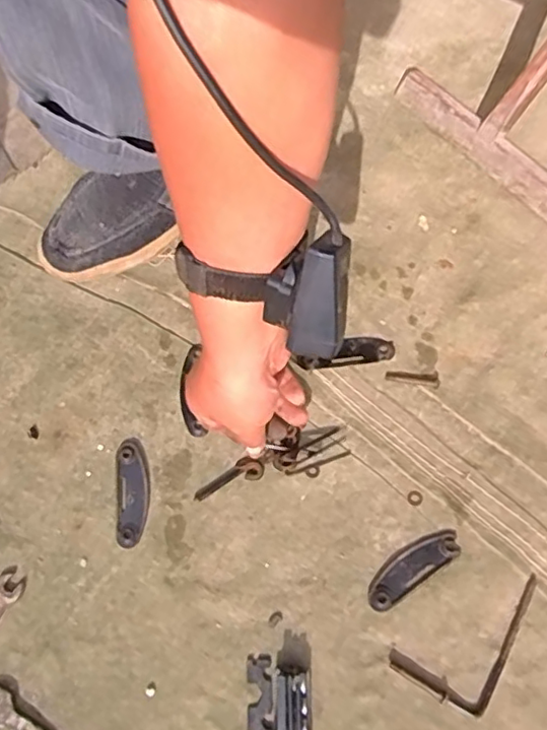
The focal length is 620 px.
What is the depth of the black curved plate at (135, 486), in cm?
52.3
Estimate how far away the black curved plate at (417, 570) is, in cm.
48.6
